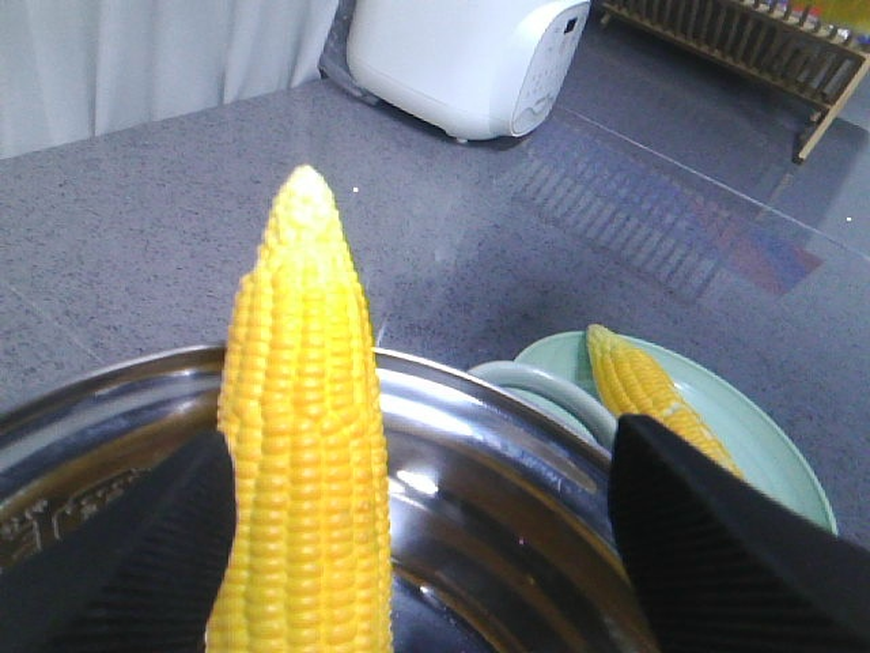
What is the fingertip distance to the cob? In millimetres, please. 44
